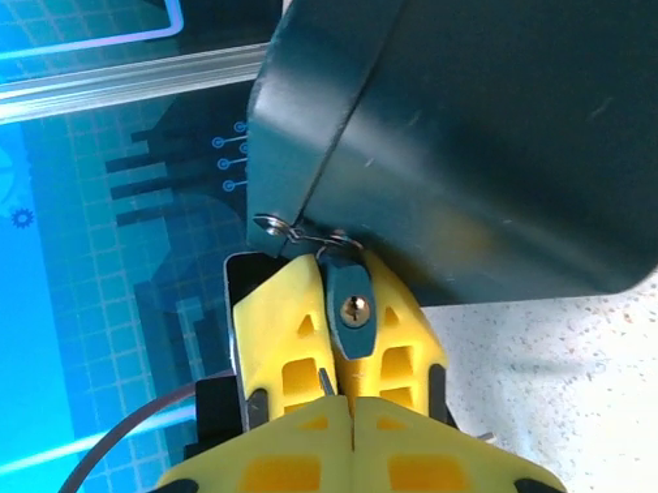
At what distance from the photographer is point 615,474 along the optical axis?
0.764 feet

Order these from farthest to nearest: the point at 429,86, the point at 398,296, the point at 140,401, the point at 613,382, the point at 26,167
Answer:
the point at 26,167, the point at 140,401, the point at 613,382, the point at 398,296, the point at 429,86

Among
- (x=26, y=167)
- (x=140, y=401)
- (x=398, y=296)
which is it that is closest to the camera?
(x=398, y=296)

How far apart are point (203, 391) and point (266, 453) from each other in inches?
5.24

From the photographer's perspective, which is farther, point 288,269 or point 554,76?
point 288,269

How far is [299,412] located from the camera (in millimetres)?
84

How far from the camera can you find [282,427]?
0.079 metres

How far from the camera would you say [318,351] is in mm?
138

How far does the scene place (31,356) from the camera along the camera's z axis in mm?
704

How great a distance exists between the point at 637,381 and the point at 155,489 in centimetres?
20.5

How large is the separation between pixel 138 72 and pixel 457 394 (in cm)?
66.6

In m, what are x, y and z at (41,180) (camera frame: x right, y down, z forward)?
(-0.423, -0.097, 0.758)

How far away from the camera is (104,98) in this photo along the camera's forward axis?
786 mm

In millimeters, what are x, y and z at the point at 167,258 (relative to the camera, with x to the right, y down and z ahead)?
(-236, 18, 755)

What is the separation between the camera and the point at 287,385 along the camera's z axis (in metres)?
0.140

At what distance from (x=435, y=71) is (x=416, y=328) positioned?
83 millimetres

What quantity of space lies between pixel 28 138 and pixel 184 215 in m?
0.260

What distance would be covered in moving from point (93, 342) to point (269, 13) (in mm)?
535

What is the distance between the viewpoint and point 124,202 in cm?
76.6

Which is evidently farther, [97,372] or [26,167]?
[26,167]

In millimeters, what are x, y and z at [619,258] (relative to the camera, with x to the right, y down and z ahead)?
(49, 2, 84)

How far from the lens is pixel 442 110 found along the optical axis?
0.076 meters
